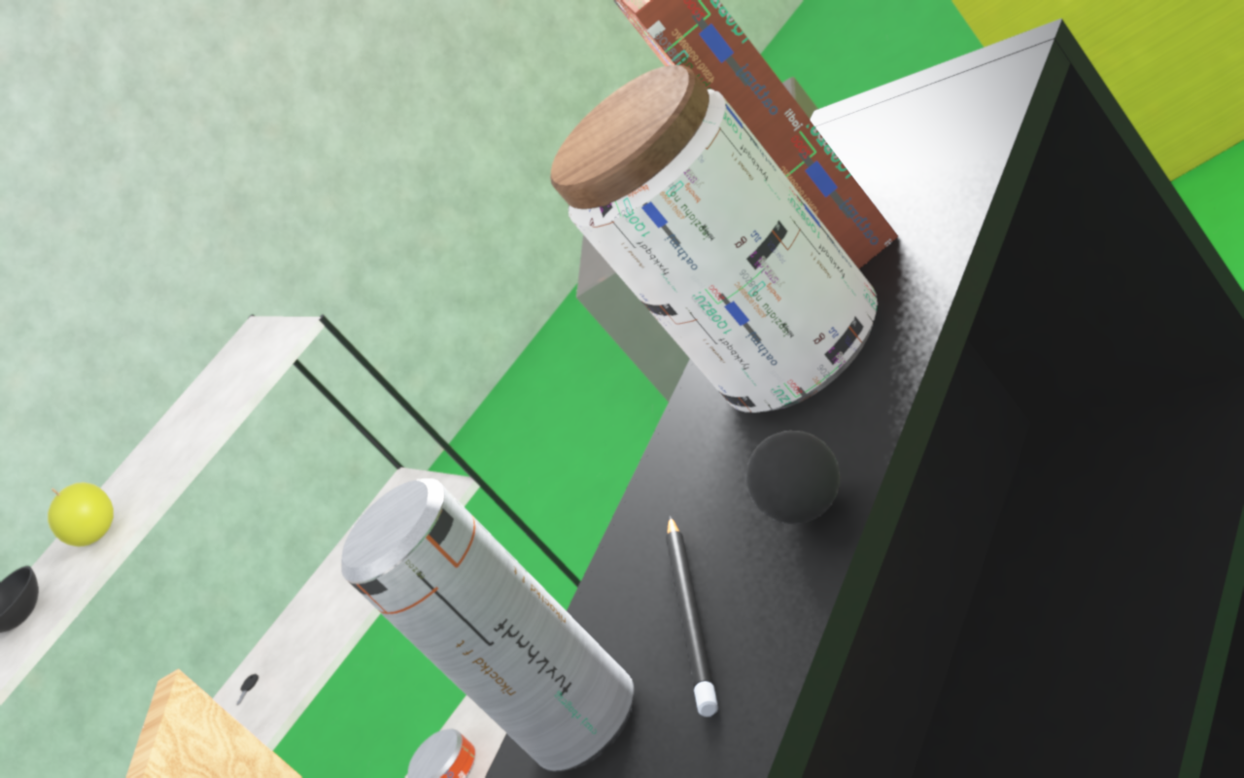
Which of the can @ <487, 624> or the surface at <557, 231> is the shorter distance from the camera? Reply in plain English.
Answer:
The can @ <487, 624> is closer.
Report the depth value at the jar @ <714, 240>. In metres, please. Reply in plain English.
Answer:
Around 0.87m.
Could you work out the distance between the can @ <487, 624> and the jar @ <714, 240>? In metres, please. Reply in plain English.
Answer:
approx 0.20m
